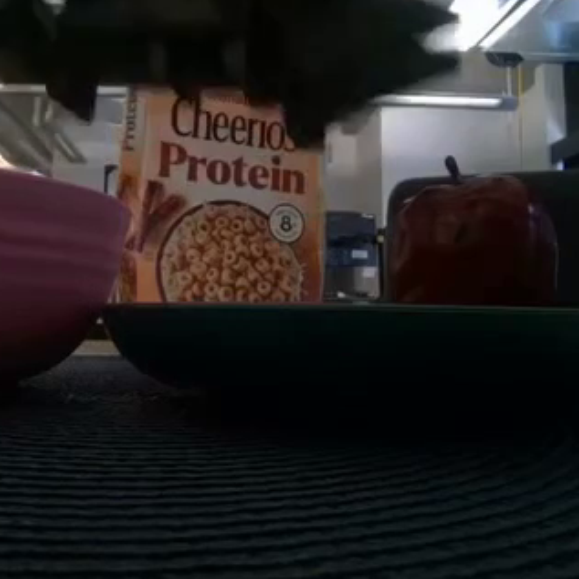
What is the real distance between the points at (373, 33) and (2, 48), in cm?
19.5
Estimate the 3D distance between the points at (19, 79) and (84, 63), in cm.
5.1
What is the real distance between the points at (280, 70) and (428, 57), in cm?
7.3
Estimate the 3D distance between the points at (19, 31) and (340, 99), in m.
0.18
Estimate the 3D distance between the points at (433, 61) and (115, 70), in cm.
16.5
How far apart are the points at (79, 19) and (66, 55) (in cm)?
2.1
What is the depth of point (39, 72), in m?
0.35
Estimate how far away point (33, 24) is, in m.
0.32
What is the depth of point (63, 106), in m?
0.34
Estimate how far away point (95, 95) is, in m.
0.36
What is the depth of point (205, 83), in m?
0.31
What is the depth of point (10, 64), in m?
0.33
